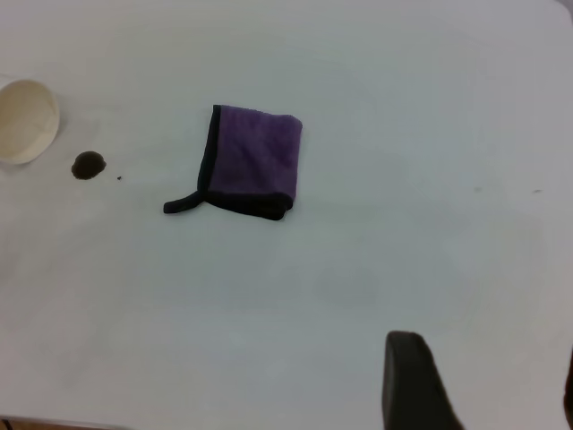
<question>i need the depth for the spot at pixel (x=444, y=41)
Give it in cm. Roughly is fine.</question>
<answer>65</answer>
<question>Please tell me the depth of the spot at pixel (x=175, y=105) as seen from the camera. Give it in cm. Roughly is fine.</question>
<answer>62</answer>
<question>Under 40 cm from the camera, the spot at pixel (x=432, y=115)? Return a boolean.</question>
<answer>False</answer>
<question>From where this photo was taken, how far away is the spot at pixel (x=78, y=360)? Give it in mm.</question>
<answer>478</answer>
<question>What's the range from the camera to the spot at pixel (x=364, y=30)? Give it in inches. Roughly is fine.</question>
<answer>26</answer>
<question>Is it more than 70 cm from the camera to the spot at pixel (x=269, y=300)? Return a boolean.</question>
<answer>False</answer>
